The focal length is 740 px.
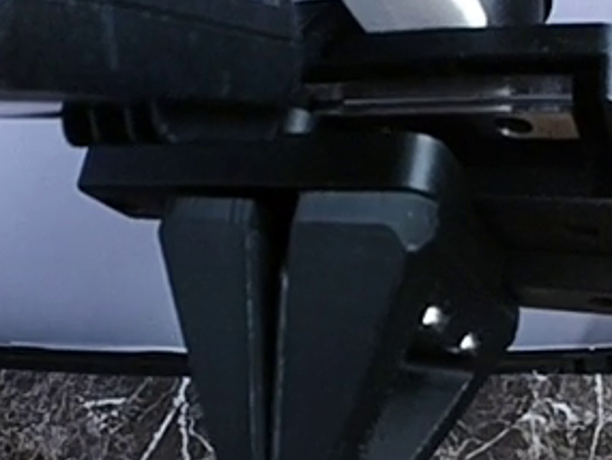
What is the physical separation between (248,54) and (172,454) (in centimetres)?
53.2

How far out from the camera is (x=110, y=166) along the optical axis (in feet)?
0.424

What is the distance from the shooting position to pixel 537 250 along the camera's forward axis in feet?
0.434

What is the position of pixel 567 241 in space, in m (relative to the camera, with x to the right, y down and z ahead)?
(0.046, 0.002, 0.125)

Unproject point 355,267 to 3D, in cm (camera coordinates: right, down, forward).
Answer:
(0.7, 0.5, 10.1)

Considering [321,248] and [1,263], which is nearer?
[321,248]

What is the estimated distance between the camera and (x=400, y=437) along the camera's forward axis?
13.4 centimetres

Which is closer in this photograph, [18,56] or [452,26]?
[18,56]

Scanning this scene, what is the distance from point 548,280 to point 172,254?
7.0cm

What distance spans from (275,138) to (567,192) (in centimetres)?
4.6

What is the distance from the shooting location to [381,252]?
0.099 meters

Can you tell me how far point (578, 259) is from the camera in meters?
0.131

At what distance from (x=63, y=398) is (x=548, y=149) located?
1.945 ft

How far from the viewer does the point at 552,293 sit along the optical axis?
0.138 meters

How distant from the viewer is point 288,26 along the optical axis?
0.243ft

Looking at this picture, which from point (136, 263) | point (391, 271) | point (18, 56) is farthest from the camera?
point (136, 263)

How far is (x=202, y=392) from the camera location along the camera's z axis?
0.116 meters

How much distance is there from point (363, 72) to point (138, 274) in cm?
58.3

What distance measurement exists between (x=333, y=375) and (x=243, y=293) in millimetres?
19

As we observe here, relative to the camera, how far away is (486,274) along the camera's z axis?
0.413 feet

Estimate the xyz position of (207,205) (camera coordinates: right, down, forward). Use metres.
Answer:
(-0.016, -0.004, 0.116)

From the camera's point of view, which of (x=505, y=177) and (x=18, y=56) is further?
(x=505, y=177)

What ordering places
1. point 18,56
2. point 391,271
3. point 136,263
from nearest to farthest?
point 18,56, point 391,271, point 136,263
